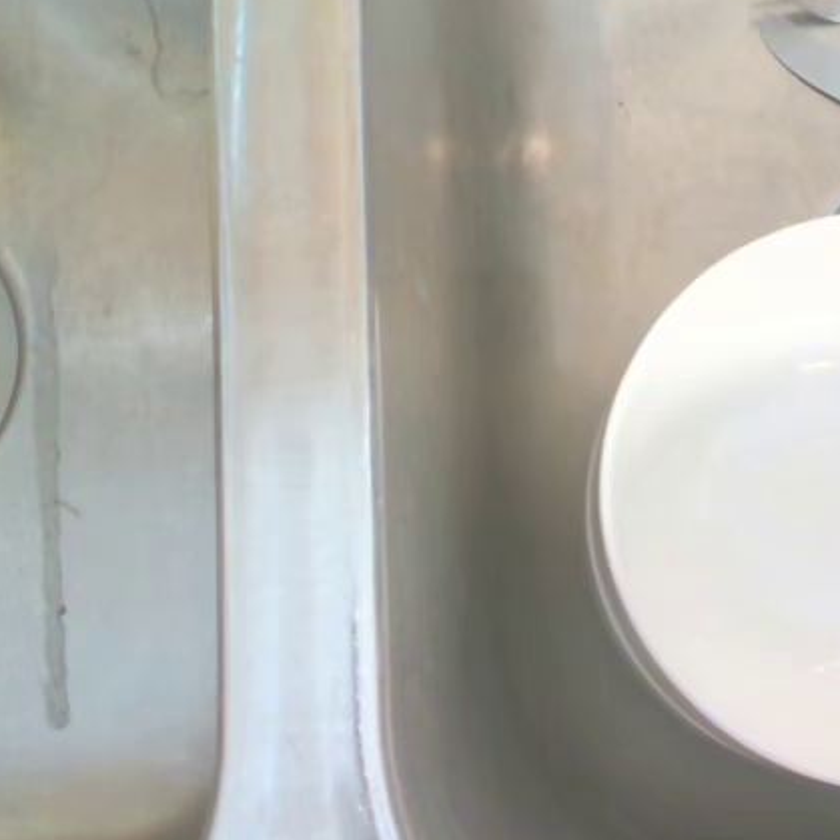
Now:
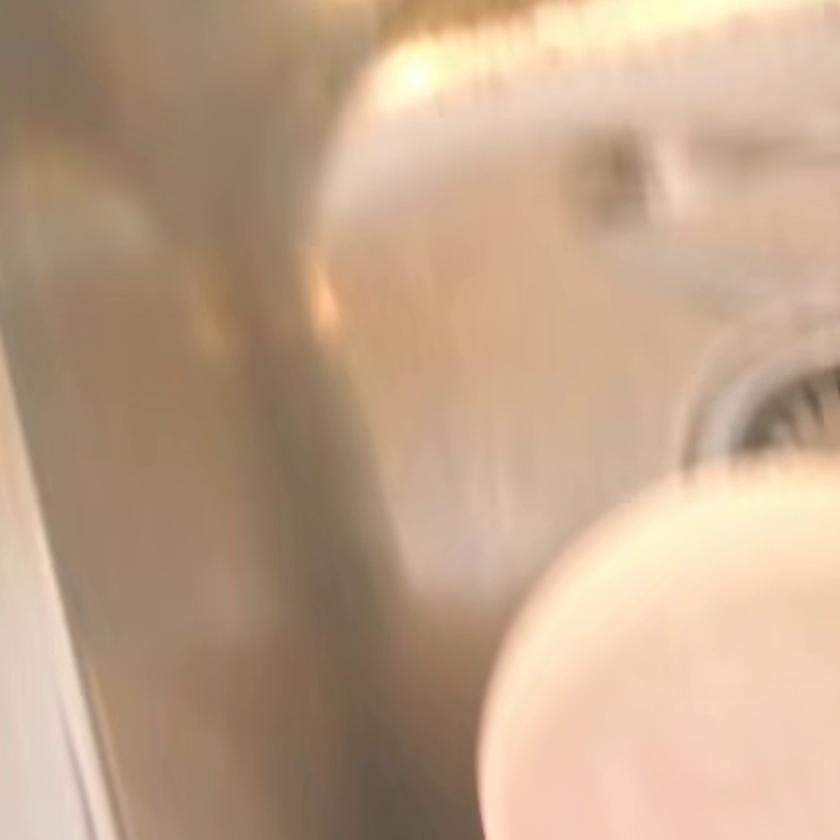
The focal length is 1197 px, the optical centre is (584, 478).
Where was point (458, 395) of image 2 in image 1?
[620, 160]
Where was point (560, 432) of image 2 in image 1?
[705, 211]
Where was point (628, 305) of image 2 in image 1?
[789, 110]
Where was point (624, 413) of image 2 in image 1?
[766, 206]
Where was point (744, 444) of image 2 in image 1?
out of view
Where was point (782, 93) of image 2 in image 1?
out of view
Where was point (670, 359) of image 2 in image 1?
[818, 166]
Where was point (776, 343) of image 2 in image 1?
out of view
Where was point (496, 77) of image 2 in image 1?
out of view
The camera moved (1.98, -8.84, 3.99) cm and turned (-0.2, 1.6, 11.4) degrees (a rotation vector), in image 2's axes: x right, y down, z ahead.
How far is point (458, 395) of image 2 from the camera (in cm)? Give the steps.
In image 1: (620, 160)
Lens distortion: small
Corrected for the turn = (620, 160) rotated by (0.2, -1.6, -11.4) degrees = (523, 158)
Disparity in y = 158 - 395 = -237 px
Pixels from centre = 158 - 478 = -320 px
Depth = (focal length * move down - pixels from centre * move ahead) / disparity = (1197 * (-8.84) - (-320) * 3.99) / (-237) = (-10581.48 - (-1276.8)) / (-237) = -9304.68 / (-237) = 39.3 cm
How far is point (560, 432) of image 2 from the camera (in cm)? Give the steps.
In image 1: (705, 211)
Lens distortion: small
Corrected for the turn = (705, 211) rotated by (0.2, -1.6, -11.4) degrees = (616, 192)
Disparity in y = 192 - 432 = -240 px
Pixels from centre = 192 - 478 = -286 px
Depth = (focal length * move down - pixels from centre * move ahead) / disparity = (1197 * (-8.84) - (-286) * 3.99) / (-240) = (-10581.48 - (-1141.14)) / (-240) = -9440.34 / (-240) = 39.3 cm
